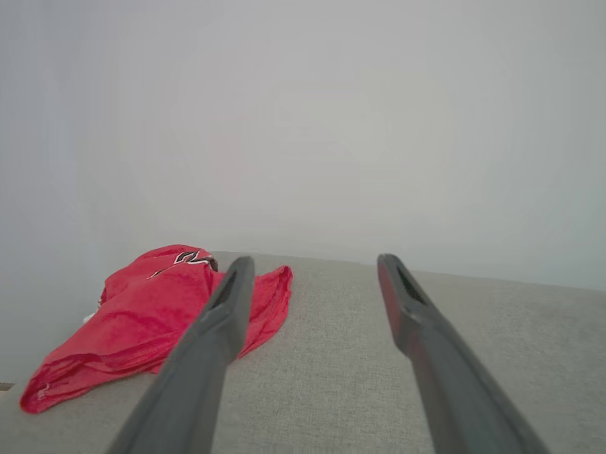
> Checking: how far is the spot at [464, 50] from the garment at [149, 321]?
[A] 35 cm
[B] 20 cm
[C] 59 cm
C
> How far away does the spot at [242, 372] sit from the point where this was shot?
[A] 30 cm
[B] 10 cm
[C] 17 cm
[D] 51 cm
A
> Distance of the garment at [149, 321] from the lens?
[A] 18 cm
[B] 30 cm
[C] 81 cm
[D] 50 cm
B
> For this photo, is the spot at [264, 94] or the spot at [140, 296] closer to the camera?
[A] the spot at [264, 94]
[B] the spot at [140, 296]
B
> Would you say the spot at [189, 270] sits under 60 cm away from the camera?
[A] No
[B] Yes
B
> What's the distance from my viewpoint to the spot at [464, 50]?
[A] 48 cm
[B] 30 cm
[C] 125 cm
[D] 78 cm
A
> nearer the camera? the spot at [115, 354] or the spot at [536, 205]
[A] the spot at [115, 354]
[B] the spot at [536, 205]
A
